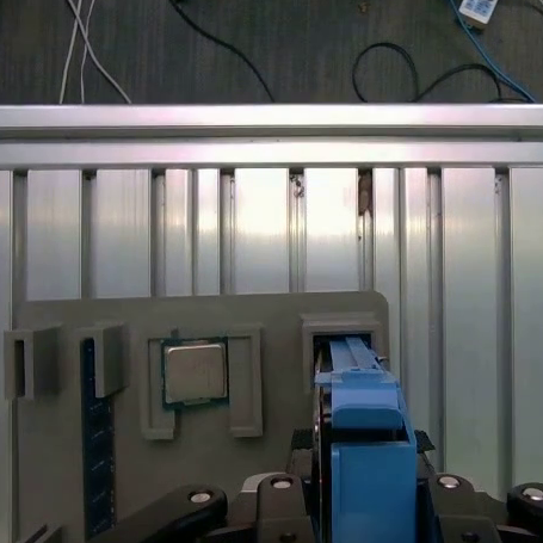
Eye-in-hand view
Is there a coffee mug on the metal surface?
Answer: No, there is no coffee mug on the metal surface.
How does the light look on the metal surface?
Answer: The light reflects off the metal, leaving bright, washed-out patches.
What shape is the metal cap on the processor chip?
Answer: Roughly square
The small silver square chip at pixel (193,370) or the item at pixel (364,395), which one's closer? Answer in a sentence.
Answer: Of the item at pixel (364,395) and the small silver square chip at pixel (193,370), the lower depth value goes to the item at pixel (364,395).
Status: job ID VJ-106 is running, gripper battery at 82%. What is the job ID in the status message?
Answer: VJ-106
